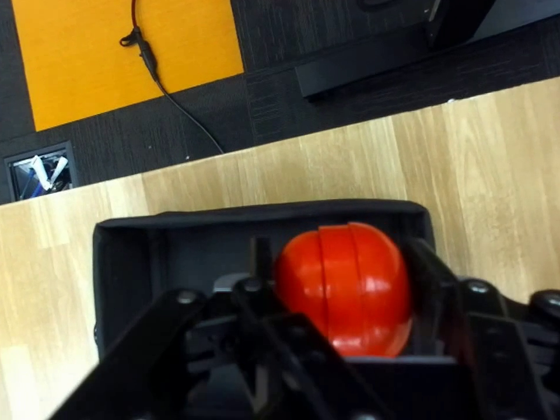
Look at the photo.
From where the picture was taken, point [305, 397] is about 78 mm away.
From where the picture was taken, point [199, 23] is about 1020 mm away.
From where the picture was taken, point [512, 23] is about 823 mm away.
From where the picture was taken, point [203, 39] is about 1020 mm away.
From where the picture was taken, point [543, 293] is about 124 mm away.
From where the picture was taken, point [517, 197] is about 235 mm away.
